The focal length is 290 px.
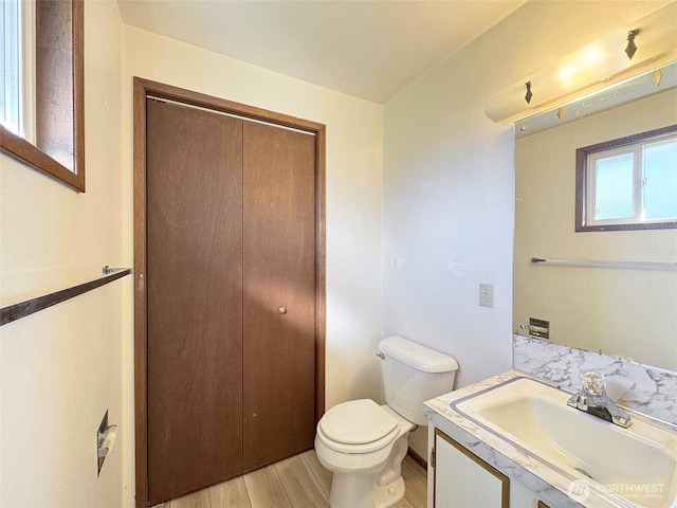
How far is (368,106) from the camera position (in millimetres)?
2020

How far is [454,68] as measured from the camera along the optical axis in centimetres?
152

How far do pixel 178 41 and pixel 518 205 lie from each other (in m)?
1.81

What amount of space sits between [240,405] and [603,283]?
1820 mm

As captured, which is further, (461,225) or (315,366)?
(315,366)

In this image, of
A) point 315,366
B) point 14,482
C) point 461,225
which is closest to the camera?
point 14,482

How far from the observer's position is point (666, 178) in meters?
0.86

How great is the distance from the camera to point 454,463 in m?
0.93

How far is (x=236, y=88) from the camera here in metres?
1.60

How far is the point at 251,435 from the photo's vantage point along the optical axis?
172 centimetres

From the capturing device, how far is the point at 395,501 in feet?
4.94

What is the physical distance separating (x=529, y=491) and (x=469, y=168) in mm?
1258

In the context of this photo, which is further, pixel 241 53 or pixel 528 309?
pixel 241 53

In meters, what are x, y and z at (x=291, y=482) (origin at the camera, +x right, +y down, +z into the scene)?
(-0.27, 1.30, 1.66)

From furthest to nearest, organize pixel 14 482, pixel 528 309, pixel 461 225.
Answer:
1. pixel 461 225
2. pixel 528 309
3. pixel 14 482

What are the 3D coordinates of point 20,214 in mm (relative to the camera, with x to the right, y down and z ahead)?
(-559, -70, 510)

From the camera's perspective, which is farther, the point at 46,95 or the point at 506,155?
the point at 506,155

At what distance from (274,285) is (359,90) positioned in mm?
1357

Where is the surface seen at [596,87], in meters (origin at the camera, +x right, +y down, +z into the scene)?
(0.90, -0.58, 1.01)

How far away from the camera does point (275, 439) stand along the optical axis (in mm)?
1796

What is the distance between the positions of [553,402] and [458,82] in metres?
1.50

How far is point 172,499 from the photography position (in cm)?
154

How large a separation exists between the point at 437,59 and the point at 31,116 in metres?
1.71
